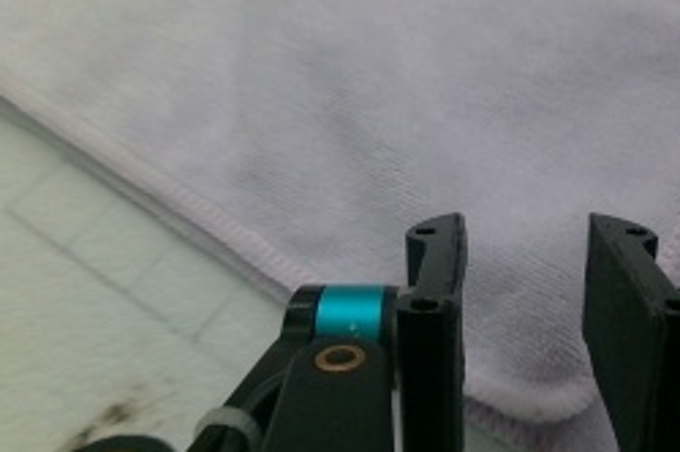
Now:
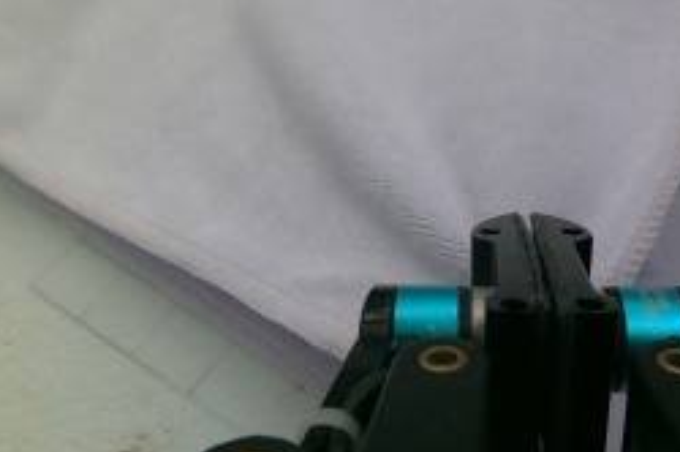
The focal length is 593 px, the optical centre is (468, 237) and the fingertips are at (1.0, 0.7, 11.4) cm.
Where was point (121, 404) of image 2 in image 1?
[113, 348]
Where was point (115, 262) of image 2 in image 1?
[107, 186]
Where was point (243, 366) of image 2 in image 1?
[256, 309]
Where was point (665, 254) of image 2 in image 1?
out of view
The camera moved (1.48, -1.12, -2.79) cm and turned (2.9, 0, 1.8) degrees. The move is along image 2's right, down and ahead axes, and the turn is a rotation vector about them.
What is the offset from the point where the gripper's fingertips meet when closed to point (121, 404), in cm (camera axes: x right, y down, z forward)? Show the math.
In image 1: (113, 348)
Lens distortion: small, but the point shifts too little to triangulate reliably
Estimated depth ≈ 16.2 cm
Right of the camera = (x - centre x) × depth / focal length = (121 - 468) × 16.2 / 593 = -9.5 cm
Down from the camera = (y - centre y) × depth / focal length = (404 - 237) × 16.2 / 593 = 4.6 cm
Offset = (right, down, depth) - fingertips = (-9.5, 4.6, 16.2) - (1.0, 0.7, 11.4) = (-10.5, 3.9, 4.8) cm
Between the fingers? no
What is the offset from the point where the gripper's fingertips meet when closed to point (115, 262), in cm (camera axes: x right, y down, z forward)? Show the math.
In image 1: (107, 186)
Lens distortion: small
Without the rotation = (107, 186) rotated by (-2.9, 0, -1.8) degrees = (107, 227)
Shift in y = 227 - 262 = -35 px
Pixels from centre = 227 - 237 = -10 px
Depth = (focal length × move down - pixels from centre × move ahead) / shift = (593 × (-1.12) - (-10) × (-2.79)) / (-35) = (-664.16 - 27.9) / (-35) = -692.06 / (-35) = 19.8 cm
Right of the camera = (x - centre x) × depth / focal length = (115 - 468) × 19.8 / 593 = -11.8 cm
Down from the camera = (y - centre y) × depth / focal length = (262 - 237) × 19.8 / 593 = 0.8 cm
Offset = (right, down, depth) - fingertips = (-11.8, 0.8, 19.8) - (1.0, 0.7, 11.4) = (-12.8, 0.1, 8.4) cm
Between the fingers? no
